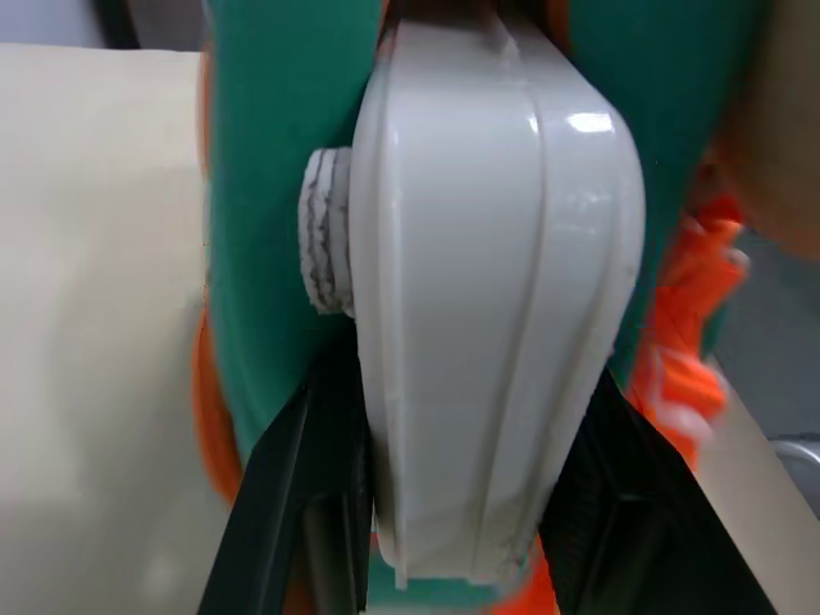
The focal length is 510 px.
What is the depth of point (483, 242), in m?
0.06
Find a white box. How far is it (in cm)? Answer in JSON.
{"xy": [493, 294], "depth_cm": 5.5}
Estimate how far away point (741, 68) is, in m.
0.07
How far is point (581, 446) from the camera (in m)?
0.06
